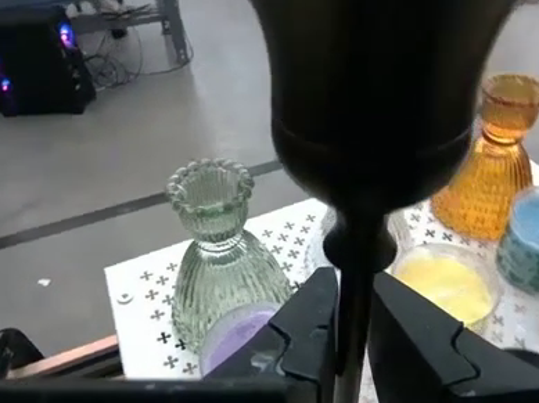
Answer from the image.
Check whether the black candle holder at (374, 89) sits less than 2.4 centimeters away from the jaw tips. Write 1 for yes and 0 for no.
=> 0
